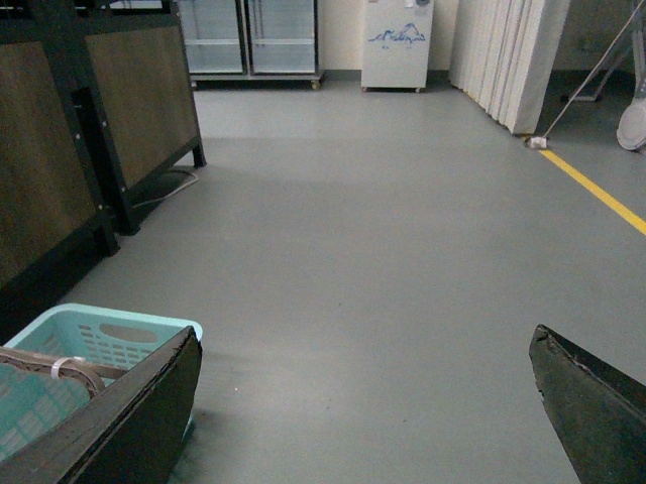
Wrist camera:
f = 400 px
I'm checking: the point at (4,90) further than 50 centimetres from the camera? yes
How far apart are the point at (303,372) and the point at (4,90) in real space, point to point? 85 centimetres
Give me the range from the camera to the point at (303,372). 82 centimetres
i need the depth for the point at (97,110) 105 centimetres
